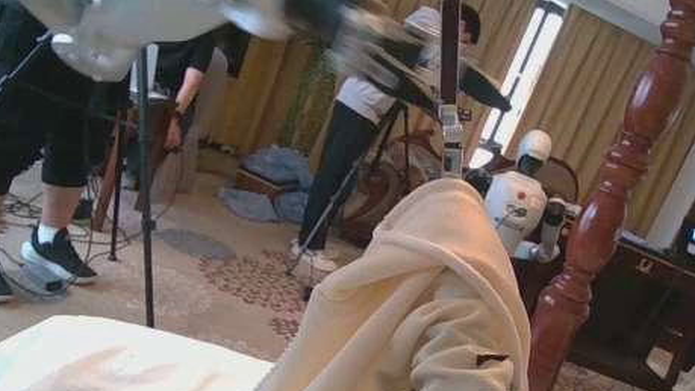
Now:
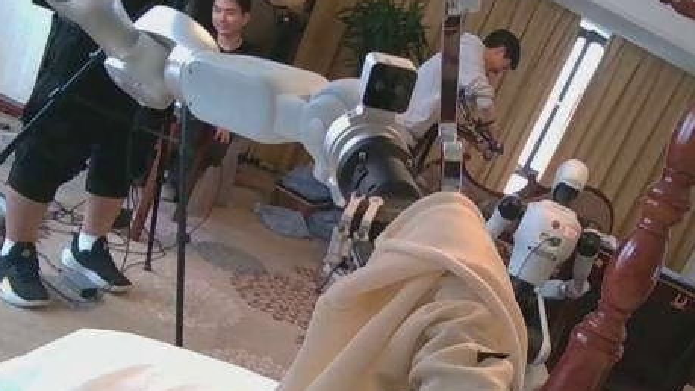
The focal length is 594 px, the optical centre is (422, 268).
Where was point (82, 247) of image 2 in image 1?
[43, 240]
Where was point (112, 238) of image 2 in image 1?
[74, 230]
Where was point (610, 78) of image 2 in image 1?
[569, 48]
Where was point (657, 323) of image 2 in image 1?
[624, 288]
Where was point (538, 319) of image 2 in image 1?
hidden
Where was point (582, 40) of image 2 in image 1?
[540, 11]
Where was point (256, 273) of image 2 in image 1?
[224, 258]
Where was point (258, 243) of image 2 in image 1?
[224, 228]
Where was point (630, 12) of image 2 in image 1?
out of view
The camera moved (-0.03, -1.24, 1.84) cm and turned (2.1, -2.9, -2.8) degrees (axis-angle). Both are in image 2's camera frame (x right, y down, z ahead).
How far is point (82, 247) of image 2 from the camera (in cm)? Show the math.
In image 1: (43, 240)
Lens distortion: small
Corrected for the turn = (43, 240) rotated by (-2.1, 2.9, 2.8) degrees = (86, 245)
Disparity in x = 86 − 82 = 4 px, too small to triangulate
Estimated depth ≈ 212.6 cm
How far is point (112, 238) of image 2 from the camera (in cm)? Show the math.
In image 1: (74, 230)
Lens distortion: small
Corrected for the turn = (74, 230) rotated by (-2.1, 2.9, 2.8) degrees = (116, 237)
Disparity in x = 116 − 112 = 4 px, too small to triangulate
Estimated depth ≈ 254.7 cm
